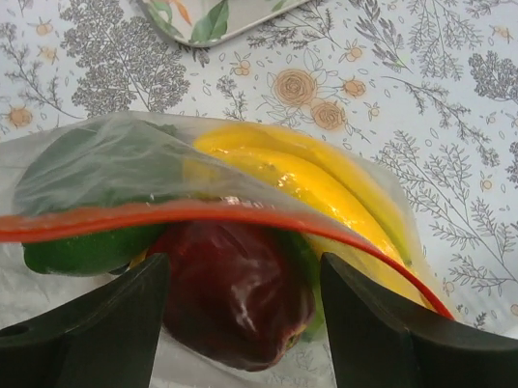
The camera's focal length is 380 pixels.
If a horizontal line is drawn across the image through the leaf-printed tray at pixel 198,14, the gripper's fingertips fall below it.
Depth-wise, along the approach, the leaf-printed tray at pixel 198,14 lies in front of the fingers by 12 inches.
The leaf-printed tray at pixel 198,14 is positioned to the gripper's left.
